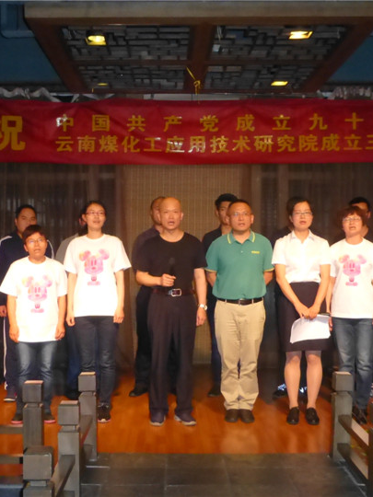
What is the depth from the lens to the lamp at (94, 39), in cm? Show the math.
Opposite edges: (85, 39), (106, 39)
True span parallel to the image plane ≈ 16.7 cm
Apparent span = 106 - 85 = 21 px
Focal length ≈ 750 px
Distance from the camera = focal length * true span / apparent span = 750 * 16.7 / 21 = 596.4 cm
